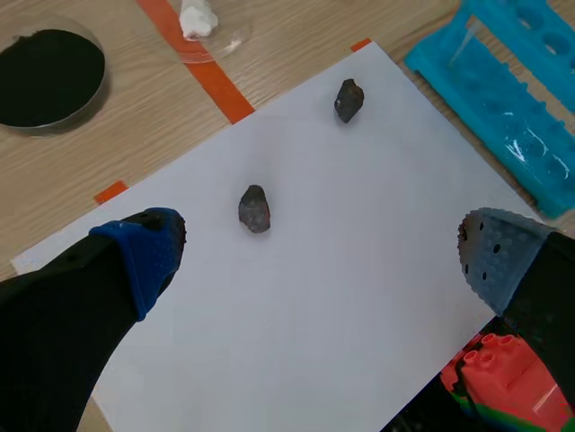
Check whether the distance from the camera to the spot at 60,357 exceeds 2 inches.
Answer:
yes
how far the spot at 28,360 from the spot at 217,408
Measure in inches. Roughly is fine.
Answer:
6 inches
Find the depth of the spot at 28,360. Measure in inches. Roughly is fine.
Answer:
2 inches
Quick one: depth of the spot at 456,188 in inches? Roughly is fine.
Answer:
10 inches
How much is the distance from the spot at 320,170 to the spot at 60,357 in inches? Roughly is fine.
Answer:
8 inches
